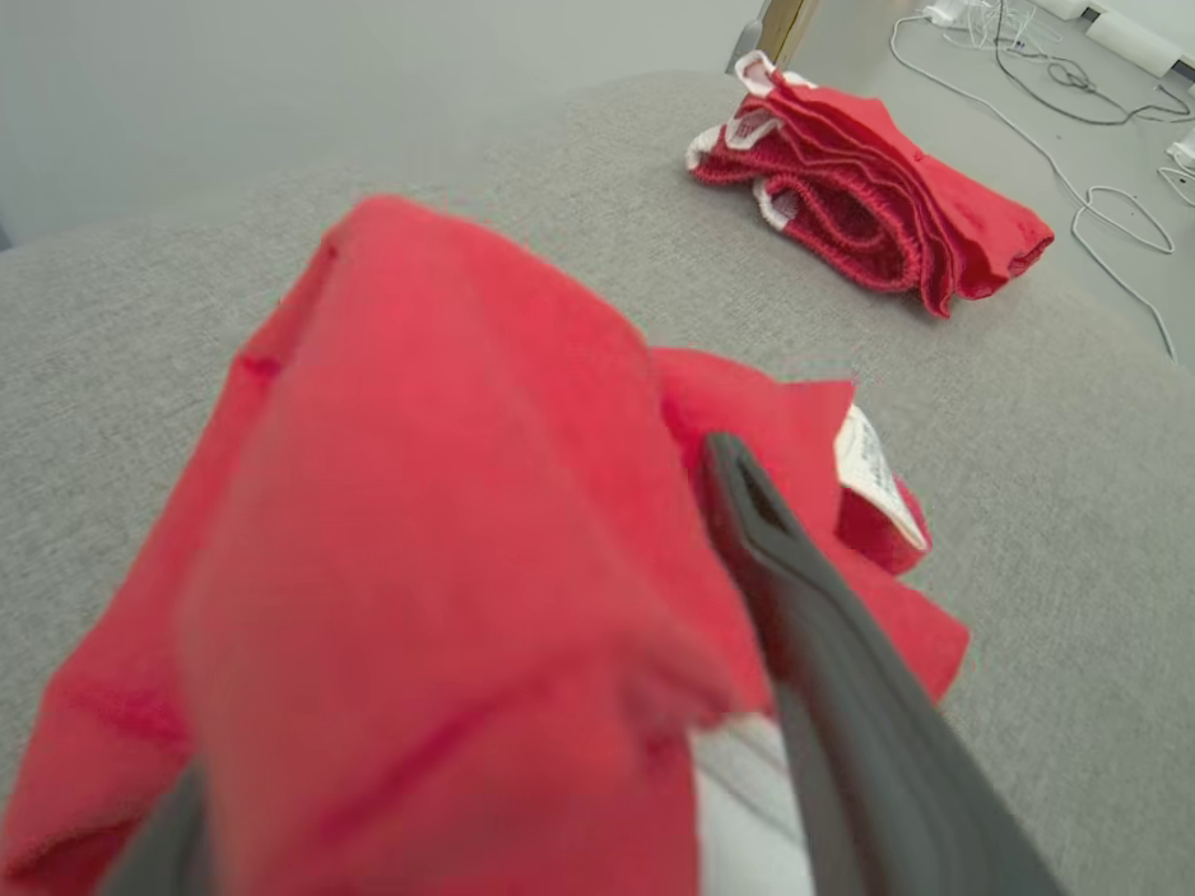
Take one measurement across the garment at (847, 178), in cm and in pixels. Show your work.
True size ≈ 14.2 cm
Endpoints: (739, 107), (1005, 282)
Size in pixels = √((1005 − 739)² + (282 − 107)²) = 318 px
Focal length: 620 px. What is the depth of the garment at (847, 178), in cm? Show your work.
Depth = focal length × true size / size in pixels = 620 × 14.2 / 318 = 27.7 cm
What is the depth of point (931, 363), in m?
0.280
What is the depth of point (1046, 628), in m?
0.207
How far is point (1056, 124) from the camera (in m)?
1.700
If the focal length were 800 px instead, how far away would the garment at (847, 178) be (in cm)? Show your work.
Depth = focal length × true size / size in pixels = 800 × 14.2 / 318 = 35.7 cm
